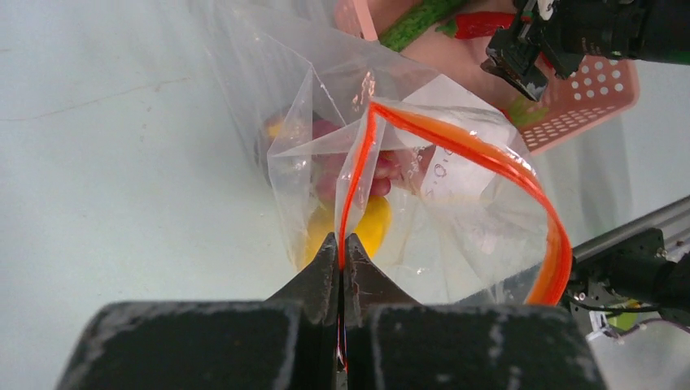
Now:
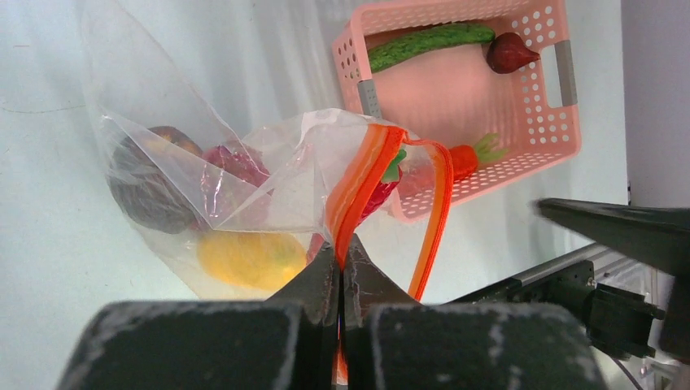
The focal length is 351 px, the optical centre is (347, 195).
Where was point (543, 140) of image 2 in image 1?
[590, 93]
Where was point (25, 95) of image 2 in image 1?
[16, 105]
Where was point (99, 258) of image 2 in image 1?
[111, 267]
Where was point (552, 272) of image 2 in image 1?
[612, 245]
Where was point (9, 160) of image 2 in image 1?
[9, 174]
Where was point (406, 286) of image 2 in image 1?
[442, 272]
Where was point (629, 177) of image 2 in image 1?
out of view
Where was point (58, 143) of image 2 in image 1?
[55, 152]
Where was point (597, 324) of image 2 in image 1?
[676, 302]
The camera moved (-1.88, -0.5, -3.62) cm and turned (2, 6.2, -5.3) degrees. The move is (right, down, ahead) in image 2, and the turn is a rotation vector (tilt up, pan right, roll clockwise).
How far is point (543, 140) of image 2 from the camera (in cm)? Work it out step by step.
Match in image 1: (590, 93)
Lens distortion: small
Without the rotation = (590, 93) rotated by (-2, -6.2, 5.3) degrees = (543, 132)
Shift in y = 132 - 140 = -8 px, too small to triangulate
Estimated depth ≈ 48.2 cm
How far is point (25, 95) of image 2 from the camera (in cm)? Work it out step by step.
Match in image 1: (16, 105)
Lens distortion: small
Without the rotation = (16, 105) rotated by (-2, -6.2, 5.3) degrees = (-49, 73)
Shift in x = -49 - 25 = -74 px
Pixels from centre = -49 - 347 = -396 px
Depth = (focal length × move right - pixels from centre × move ahead) / shift = (351 × (-1.88) - (-396) × (-3.62)) / (-74) = (-659.88 - 1433.52) / (-74) = -2093.4 / (-74) = 28.3 cm
